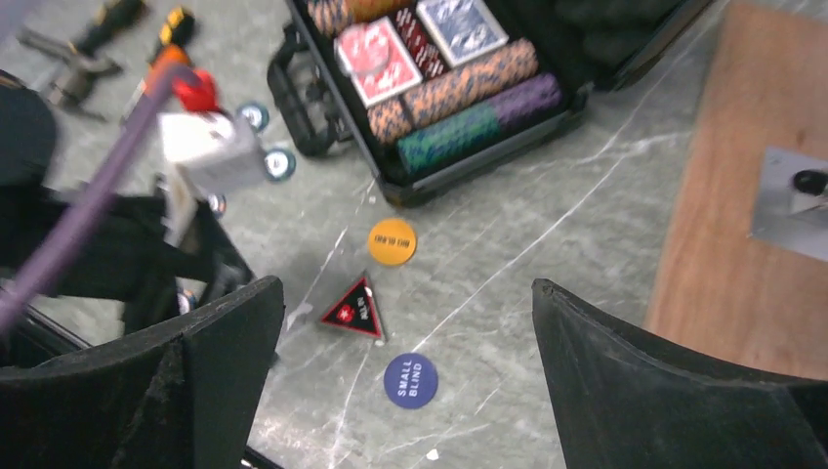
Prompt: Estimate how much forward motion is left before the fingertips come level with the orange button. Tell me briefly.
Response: 18.0 centimetres in the pointing direction.

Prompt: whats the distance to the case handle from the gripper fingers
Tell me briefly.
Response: Looks like 36.9 centimetres.

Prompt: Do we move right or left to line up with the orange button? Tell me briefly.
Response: Left.

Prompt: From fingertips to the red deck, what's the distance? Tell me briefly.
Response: Looks like 35.9 centimetres.

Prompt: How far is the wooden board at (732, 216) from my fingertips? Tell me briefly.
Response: Approximately 39.0 centimetres.

